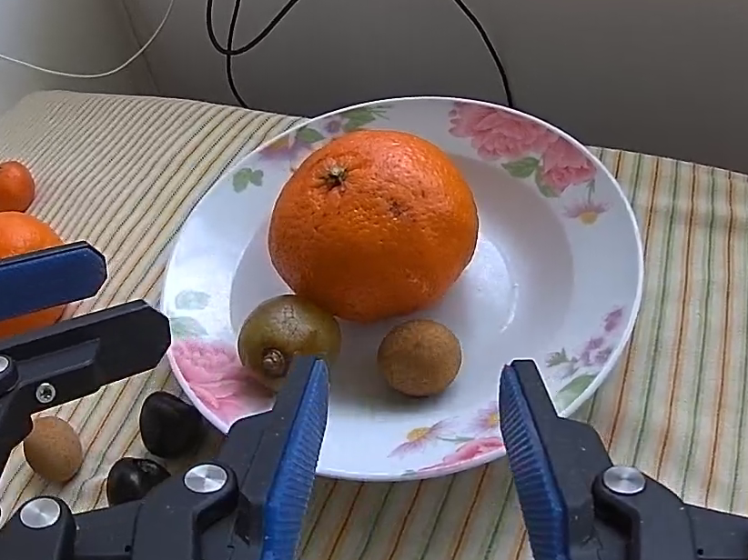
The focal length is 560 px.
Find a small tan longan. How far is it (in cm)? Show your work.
Position in the image: (418, 356)
Opposite edges: (377, 359), (462, 359)
Apparent size = 462 - 377 = 85 px
Actual size ≈ 2.8 cm
Depth = focal length * actual size / apparent size = 560 * 2.8 / 85 = 18.4 cm
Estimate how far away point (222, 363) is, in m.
0.18
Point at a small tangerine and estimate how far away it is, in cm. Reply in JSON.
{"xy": [7, 184], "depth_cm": 29.2}
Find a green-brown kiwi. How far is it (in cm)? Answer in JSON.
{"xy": [288, 340], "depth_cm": 16.9}
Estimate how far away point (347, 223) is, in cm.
17.4
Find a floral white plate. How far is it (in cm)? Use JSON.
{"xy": [595, 238], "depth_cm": 20.0}
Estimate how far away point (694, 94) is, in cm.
36.7
